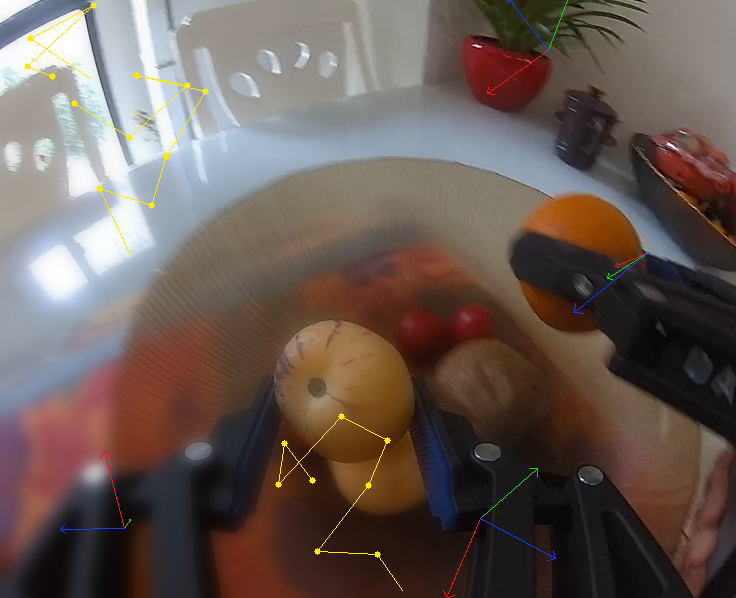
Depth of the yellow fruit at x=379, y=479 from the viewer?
The depth is 12 cm.
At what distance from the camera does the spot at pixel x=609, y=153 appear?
It's roughly 48 cm from the lens.
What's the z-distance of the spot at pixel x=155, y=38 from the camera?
The camera is 61 cm from the spot at pixel x=155, y=38.
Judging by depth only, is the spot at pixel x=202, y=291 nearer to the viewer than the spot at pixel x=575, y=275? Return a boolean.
False
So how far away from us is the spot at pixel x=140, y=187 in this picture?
Somewhere near 33 cm.
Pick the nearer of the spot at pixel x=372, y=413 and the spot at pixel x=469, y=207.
Closer: the spot at pixel x=372, y=413
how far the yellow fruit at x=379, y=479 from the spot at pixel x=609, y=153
Best guess: 63 cm.
